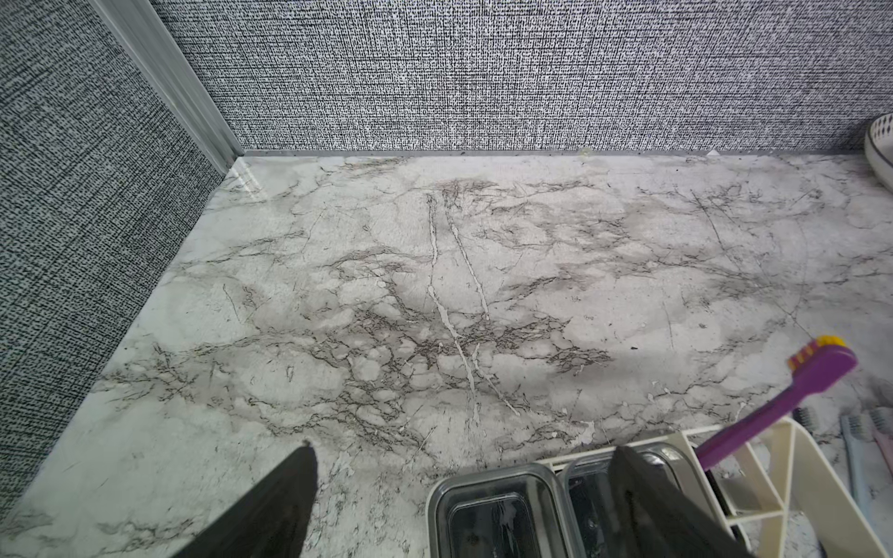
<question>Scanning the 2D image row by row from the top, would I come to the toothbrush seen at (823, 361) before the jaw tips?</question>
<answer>yes</answer>
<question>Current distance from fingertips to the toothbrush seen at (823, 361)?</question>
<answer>0.174 meters</answer>
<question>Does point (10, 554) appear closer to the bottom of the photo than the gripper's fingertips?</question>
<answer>yes</answer>
